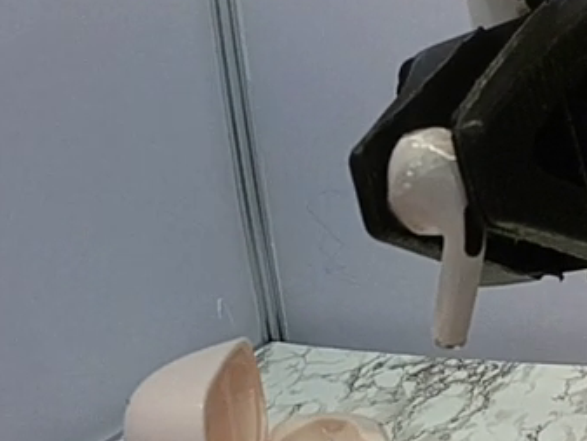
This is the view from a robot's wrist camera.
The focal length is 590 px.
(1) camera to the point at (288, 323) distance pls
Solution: 104.7 cm
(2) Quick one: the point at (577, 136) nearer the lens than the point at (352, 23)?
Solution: yep
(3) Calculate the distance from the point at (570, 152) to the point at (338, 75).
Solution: 78.2 cm
